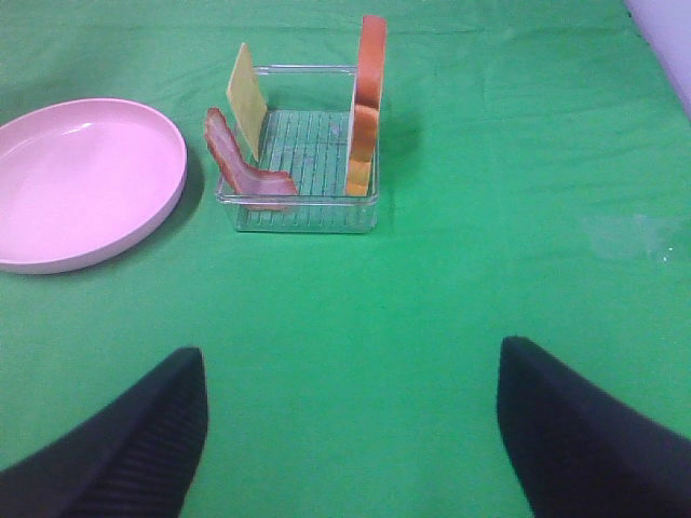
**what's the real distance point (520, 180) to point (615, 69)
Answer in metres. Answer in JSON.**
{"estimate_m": 0.233}

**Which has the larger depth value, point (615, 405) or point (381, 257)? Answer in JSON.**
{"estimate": "point (381, 257)"}

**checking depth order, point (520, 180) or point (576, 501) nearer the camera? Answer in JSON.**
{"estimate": "point (576, 501)"}

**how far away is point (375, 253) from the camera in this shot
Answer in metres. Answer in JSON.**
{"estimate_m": 0.456}

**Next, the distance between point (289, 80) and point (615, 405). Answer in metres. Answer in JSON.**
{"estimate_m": 0.582}

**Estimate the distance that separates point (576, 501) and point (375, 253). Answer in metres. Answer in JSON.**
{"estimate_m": 0.370}

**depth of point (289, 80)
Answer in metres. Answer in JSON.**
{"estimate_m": 0.621}

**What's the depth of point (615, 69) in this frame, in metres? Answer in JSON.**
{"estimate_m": 0.626}

